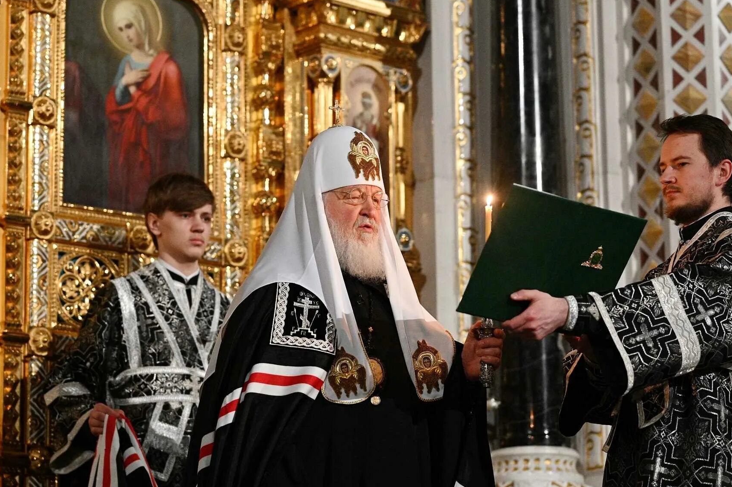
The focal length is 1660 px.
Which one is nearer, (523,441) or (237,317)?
(237,317)

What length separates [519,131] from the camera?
754cm

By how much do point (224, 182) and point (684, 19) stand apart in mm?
2236

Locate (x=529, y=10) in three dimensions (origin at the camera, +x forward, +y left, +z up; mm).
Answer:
(7669, -754, 1075)

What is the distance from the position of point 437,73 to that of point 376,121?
16.0 inches

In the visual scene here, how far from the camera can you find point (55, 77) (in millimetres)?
7025

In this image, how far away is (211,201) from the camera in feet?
21.3

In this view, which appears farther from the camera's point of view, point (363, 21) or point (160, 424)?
point (363, 21)

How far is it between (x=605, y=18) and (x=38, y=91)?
2.70 metres

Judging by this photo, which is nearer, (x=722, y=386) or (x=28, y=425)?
(x=722, y=386)

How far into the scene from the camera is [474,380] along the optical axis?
4853mm

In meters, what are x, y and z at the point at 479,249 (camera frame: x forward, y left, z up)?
(7.73, -0.53, -0.03)

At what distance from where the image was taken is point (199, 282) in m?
6.57

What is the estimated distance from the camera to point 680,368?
177 inches

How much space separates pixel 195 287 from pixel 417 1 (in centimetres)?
213

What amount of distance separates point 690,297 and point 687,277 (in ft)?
0.23

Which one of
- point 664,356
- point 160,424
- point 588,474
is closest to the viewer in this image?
point 664,356

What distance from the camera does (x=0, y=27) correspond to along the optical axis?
22.9 ft

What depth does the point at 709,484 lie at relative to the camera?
14.9ft

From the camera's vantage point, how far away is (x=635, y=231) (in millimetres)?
4493

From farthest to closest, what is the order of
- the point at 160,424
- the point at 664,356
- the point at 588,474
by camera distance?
1. the point at 588,474
2. the point at 160,424
3. the point at 664,356

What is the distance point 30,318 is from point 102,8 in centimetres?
146

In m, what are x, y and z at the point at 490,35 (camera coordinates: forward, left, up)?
(7.85, -0.59, 0.98)
